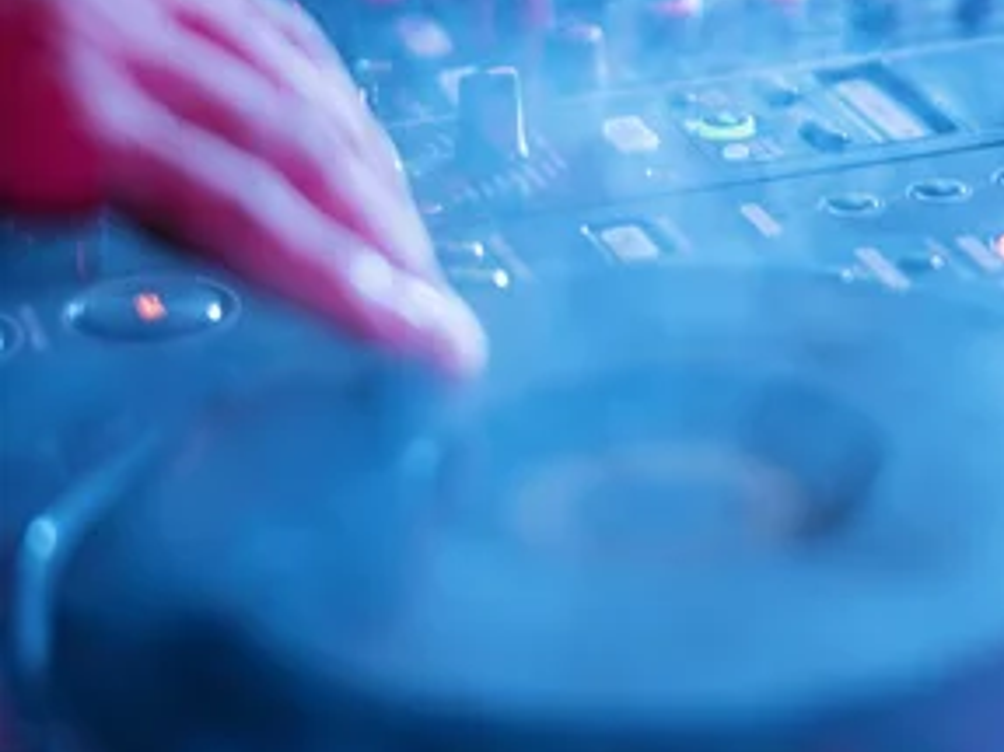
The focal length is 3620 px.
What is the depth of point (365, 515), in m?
0.62
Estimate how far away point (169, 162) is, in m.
0.64
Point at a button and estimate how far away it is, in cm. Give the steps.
Location: (152, 309)
Opposite edges: (68, 313), (236, 302)
Size in pixels = √((236 − 68)² + (313 − 302)²) = 168 px
Real size ≈ 3.3 cm
Depth = focal length × real size / size in pixels = 3620 × 3.3 / 168 = 71.1 cm
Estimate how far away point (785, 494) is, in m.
0.64
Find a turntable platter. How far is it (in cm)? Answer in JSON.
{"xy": [662, 589], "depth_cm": 60.1}
